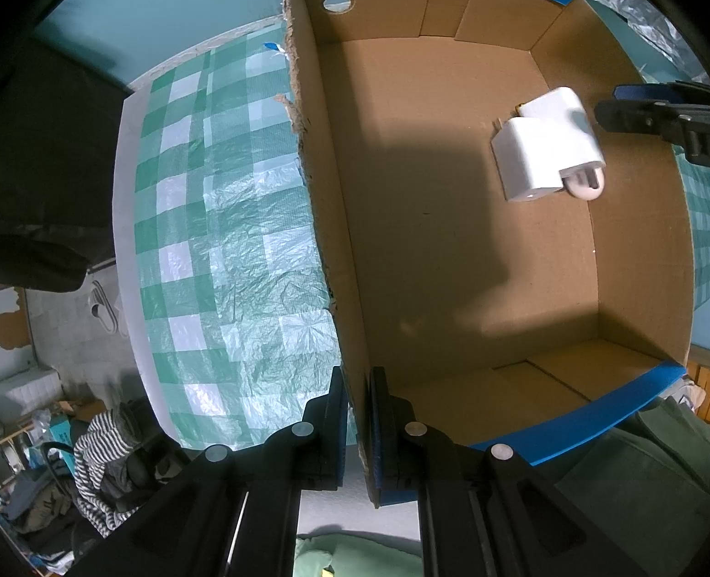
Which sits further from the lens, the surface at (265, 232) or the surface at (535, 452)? The surface at (265, 232) is further away.
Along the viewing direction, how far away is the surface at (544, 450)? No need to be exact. 9 centimetres or so.
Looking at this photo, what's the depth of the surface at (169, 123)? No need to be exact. That's 19 centimetres.
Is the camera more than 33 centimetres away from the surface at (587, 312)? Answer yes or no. No
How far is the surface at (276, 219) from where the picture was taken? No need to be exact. The depth is 19 centimetres.
